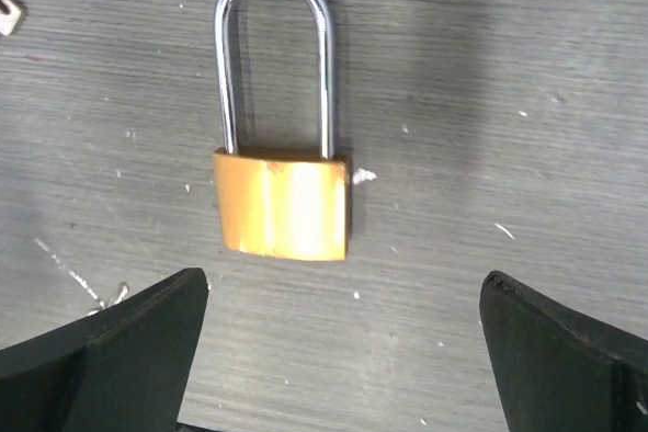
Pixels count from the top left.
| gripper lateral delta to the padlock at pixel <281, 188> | Left by 24mm |
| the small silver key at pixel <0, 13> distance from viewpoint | 192mm |
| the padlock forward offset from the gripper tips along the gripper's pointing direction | 52mm |
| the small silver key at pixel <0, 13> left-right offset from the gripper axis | Left by 139mm |
